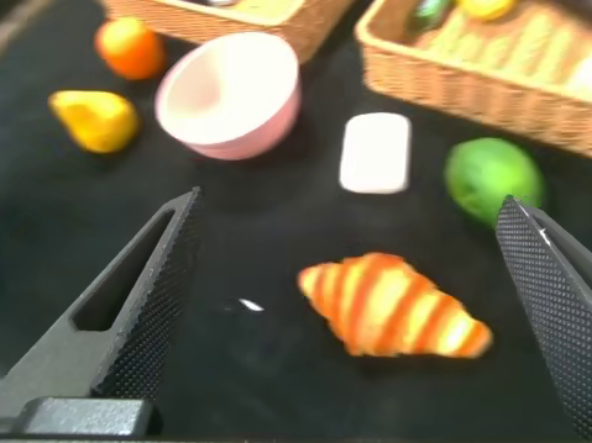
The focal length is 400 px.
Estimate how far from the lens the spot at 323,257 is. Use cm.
roughly 37.6cm
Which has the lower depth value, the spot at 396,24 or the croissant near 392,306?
the croissant near 392,306
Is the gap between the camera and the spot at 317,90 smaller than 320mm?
no
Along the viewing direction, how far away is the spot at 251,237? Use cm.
roughly 40.7cm
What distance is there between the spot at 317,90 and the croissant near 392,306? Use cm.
roughly 28.7cm
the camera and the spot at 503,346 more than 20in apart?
no
